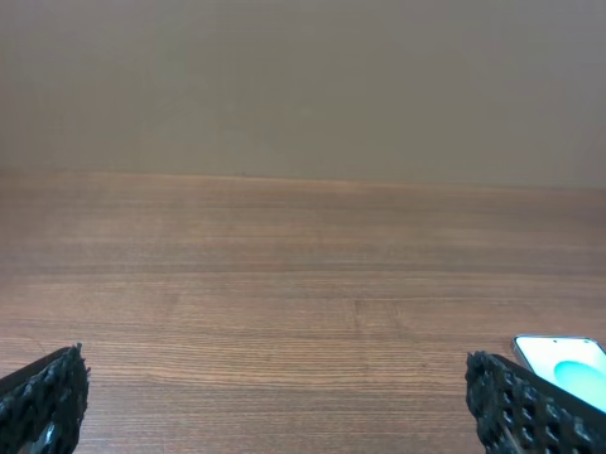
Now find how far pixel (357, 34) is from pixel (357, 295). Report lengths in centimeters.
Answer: 34.5
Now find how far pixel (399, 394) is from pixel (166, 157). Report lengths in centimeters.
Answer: 47.0
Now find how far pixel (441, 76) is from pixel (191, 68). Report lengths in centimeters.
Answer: 33.9
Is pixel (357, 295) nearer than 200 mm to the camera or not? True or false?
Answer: false
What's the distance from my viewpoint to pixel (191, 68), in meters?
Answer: 0.546
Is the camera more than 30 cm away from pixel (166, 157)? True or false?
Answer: true
